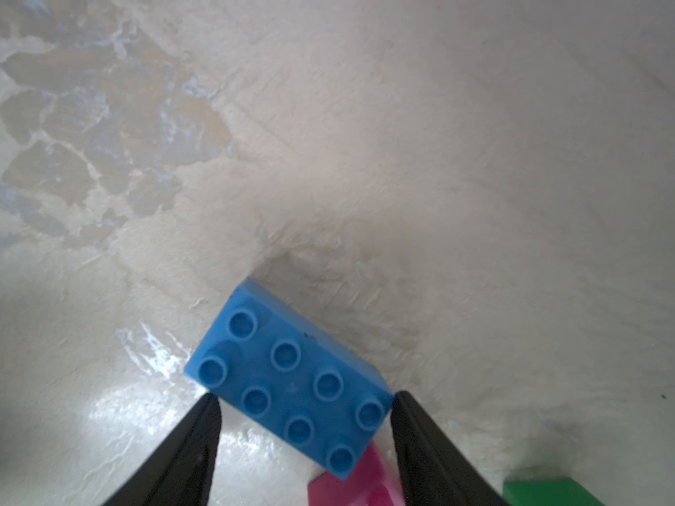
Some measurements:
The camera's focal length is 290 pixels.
1. How do I reposition the tool tip sideways and up or down so it's aimed at the pink brick @ [357, 490]? Roughly is fine.
1 inch to the right and 1 inch down
2. distance from camera to the light blue brick @ [290, 385]? Roughly is fine.
4 inches
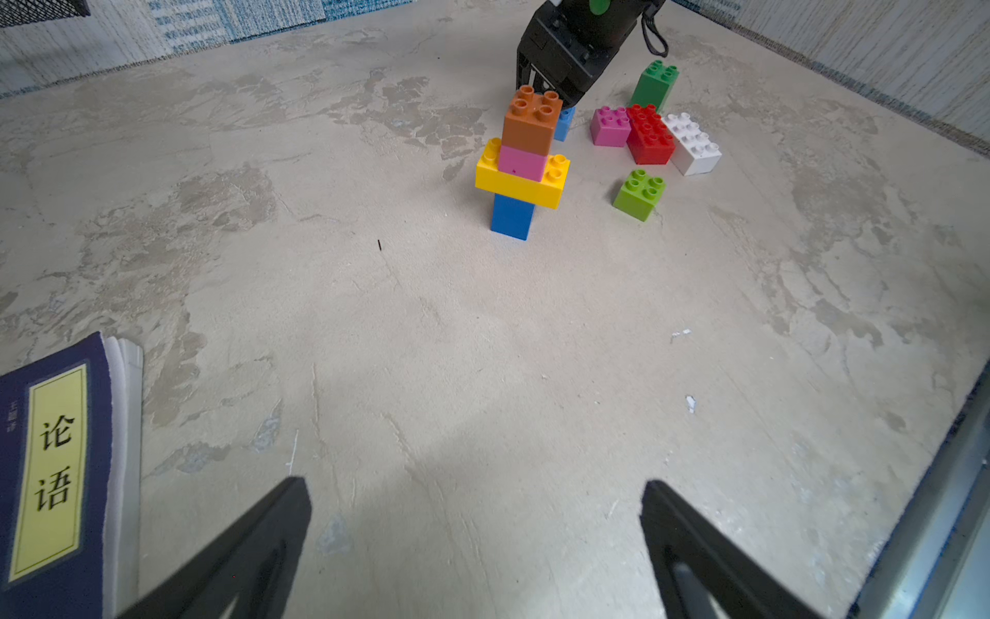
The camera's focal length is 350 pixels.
3. How do I reposition the tool tip sideways and up or down so it's aimed at the pink brick @ [611, 125]? Roughly is fine.
5 inches to the right and 3 inches up
4. distance from camera to the pink brick @ [611, 125]? Roughly is fine.
14 inches
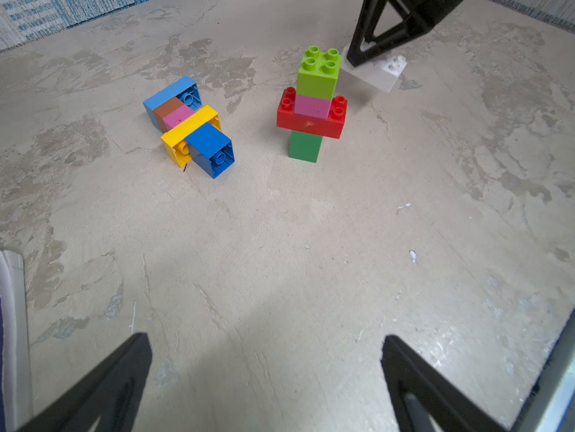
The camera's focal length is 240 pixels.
5. How do I reposition the tool tip sideways and up or down so it's aimed at the white brick @ [379, 72]? Roughly is fine.
5 inches to the right and 4 inches up
6. distance from camera to the white brick @ [379, 72]? Roughly is fine.
10 inches
